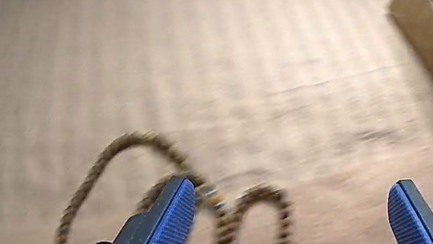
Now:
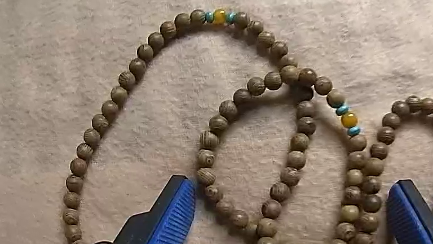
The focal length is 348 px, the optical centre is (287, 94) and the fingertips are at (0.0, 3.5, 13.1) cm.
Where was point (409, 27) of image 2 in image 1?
[264, 140]
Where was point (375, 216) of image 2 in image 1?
out of view
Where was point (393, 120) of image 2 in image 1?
[247, 198]
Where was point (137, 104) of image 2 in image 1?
[101, 184]
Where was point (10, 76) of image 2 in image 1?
[19, 162]
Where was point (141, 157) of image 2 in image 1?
[103, 215]
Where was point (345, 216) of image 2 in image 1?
out of view
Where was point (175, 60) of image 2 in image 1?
[122, 161]
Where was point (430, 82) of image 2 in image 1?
[275, 175]
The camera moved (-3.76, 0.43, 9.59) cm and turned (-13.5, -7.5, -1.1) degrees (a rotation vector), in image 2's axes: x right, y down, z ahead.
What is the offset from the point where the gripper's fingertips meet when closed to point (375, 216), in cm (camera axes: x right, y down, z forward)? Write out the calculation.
In image 1: out of view, so can't triangulate
Depth by eye ~ 11.5 cm
Right of the camera ~ 3.1 cm
Down from the camera ~ 4.3 cm
Offset = (right, down, depth) - fingertips = (3.1, 4.3, 11.5) - (0.0, 3.5, 13.1) = (3.1, 0.8, -1.6) cm
If I closed now, would that point be between the fingertips? maybe
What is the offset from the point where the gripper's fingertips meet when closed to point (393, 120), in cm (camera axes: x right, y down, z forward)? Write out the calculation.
In image 1: (247, 198)
Lens distortion: small
With the camera's turn undone = (247, 198) rotated by (13.5, 7.5, 1.1) degrees = (292, 112)
Disparity in x = 292 - 393 = -101 px
Pixels from centre = 292 - 287 = 5 px
Depth = (focal length * move right - pixels from centre * move ahead) / disparity = (348 * (-3.76) - 5 * 9.59) / (-101) = (-1308.48 - 47.95) / (-101) = -1356.43 / (-101) = 13.4 cm
Right of the camera ~ 4.3 cm
Down from the camera ~ 1.0 cm
Offset = (right, down, depth) - fingertips = (4.3, 1.0, 13.4) - (0.0, 3.5, 13.1) = (4.3, -2.5, 0.3) cm
If I closed now, would that point be between the fingertips? no
